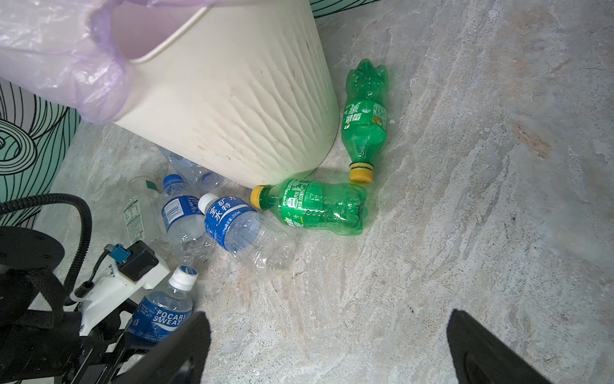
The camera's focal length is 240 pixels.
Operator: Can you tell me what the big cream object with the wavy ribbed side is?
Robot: It is a waste bin.
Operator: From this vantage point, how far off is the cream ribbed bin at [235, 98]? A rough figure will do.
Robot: 0.21 m
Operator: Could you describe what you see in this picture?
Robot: Several plastic bottles lie on a grey stone-look floor around a cream bin lined with a pale purple bag, with parts of my gripper and some cables at the edges.
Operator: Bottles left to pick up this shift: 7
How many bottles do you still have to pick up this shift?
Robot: 7 bottles
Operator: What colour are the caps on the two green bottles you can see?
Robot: Yellow
